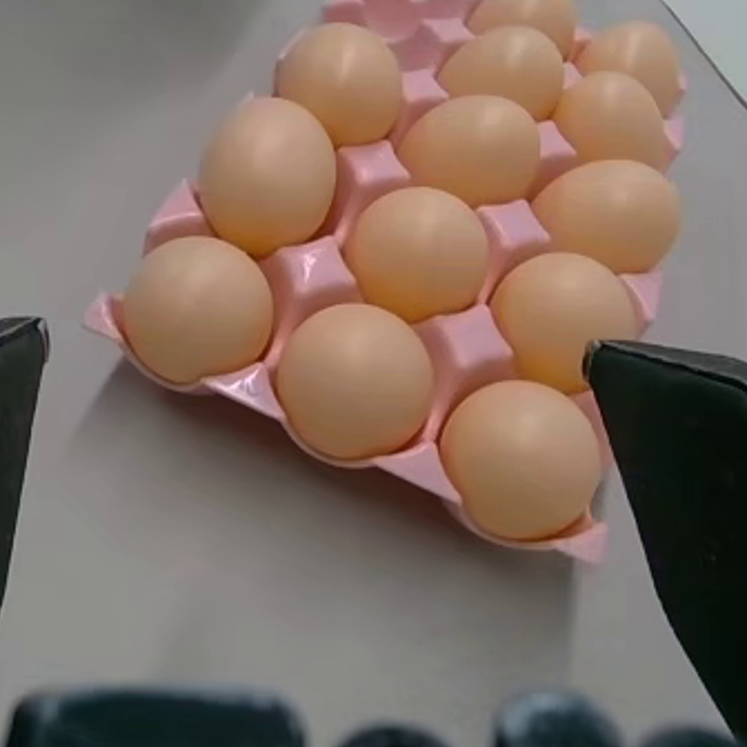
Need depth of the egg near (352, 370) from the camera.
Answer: 0.210 metres
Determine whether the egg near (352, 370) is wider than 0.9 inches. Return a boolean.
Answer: true
